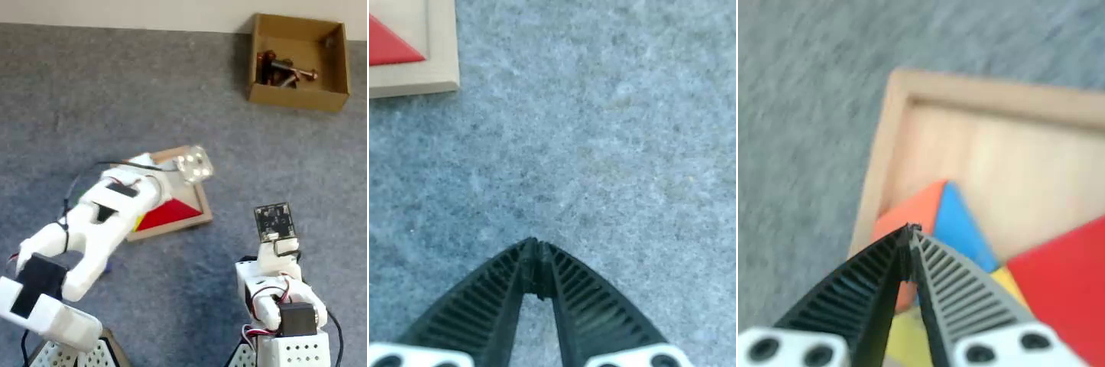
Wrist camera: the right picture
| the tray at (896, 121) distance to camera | 138 mm |
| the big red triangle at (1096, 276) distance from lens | 101 mm |
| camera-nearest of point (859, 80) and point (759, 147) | point (859, 80) |
